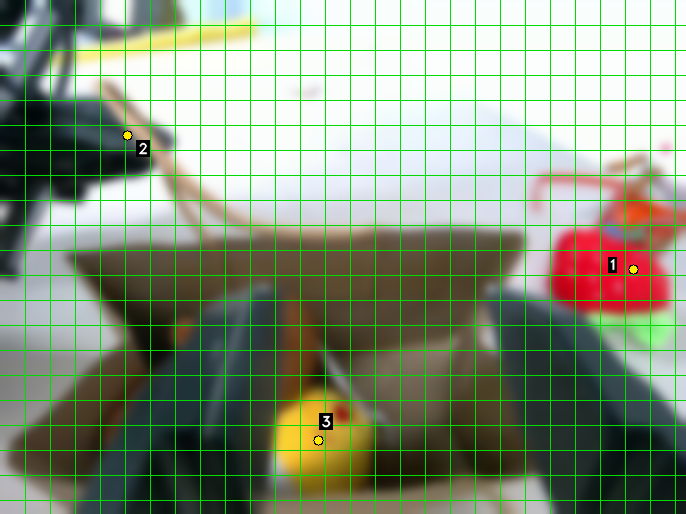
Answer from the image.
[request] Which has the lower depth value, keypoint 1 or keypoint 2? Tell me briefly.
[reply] Keypoint 2 is in front.
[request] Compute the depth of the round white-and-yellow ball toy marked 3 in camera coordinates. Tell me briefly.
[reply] Estimated at 19.6 cm.
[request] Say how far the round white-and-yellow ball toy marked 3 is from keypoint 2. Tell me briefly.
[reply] 15.8 cm
